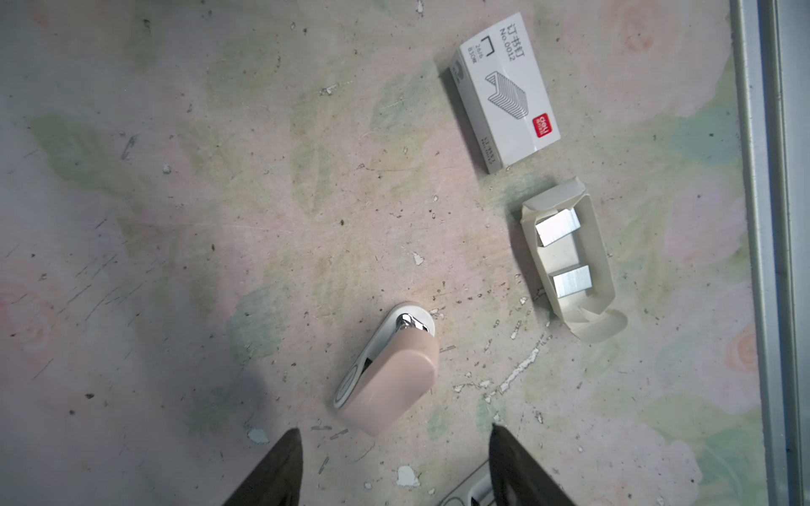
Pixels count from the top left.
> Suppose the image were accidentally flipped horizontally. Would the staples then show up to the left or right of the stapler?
left
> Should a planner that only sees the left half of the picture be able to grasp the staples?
no
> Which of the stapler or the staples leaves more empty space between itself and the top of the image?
the stapler
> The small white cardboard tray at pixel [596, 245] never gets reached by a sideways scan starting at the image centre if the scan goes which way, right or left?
left
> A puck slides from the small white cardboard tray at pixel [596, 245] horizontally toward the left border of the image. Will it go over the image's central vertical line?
yes
